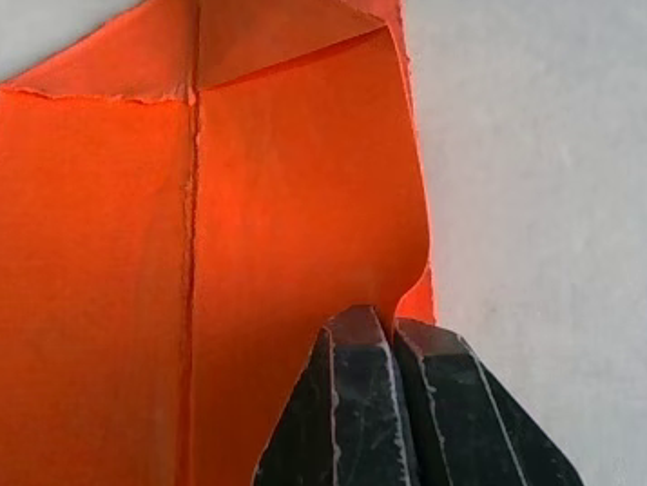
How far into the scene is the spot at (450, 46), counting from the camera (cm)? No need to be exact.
14 cm
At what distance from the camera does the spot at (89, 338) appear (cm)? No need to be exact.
11 cm
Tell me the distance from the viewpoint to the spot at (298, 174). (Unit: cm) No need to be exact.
12 cm
